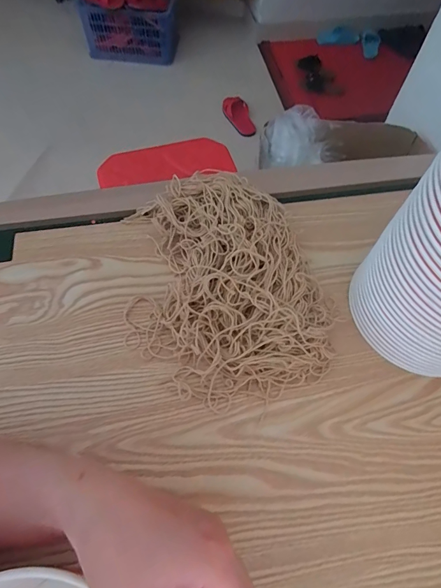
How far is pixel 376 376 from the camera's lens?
0.39 meters

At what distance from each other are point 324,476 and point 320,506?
26mm

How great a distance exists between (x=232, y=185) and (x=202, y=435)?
27.8cm

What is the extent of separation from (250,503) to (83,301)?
0.897 ft

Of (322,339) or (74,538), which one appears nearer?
(74,538)

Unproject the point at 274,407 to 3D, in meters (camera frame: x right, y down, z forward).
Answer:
(0.056, 0.116, 0.371)

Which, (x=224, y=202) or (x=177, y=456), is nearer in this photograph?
(x=177, y=456)

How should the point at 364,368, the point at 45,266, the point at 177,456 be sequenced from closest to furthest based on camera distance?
1. the point at 177,456
2. the point at 364,368
3. the point at 45,266

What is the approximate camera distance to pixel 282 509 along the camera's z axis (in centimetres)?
33.0

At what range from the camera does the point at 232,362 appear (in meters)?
0.36

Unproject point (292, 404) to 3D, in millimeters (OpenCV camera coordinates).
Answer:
(74, 113, 373)

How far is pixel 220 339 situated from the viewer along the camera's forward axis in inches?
14.83

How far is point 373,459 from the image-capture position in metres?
0.35

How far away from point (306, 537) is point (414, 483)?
0.12 metres

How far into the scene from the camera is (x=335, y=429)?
0.36m

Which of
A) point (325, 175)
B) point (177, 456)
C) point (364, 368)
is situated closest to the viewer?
point (177, 456)

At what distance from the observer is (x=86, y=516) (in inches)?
7.48

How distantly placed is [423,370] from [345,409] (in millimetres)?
94

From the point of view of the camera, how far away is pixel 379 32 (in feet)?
6.32

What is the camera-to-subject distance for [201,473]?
0.34 m

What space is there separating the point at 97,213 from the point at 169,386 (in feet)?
0.84

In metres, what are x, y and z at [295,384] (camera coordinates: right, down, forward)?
(0.078, 0.095, 0.379)
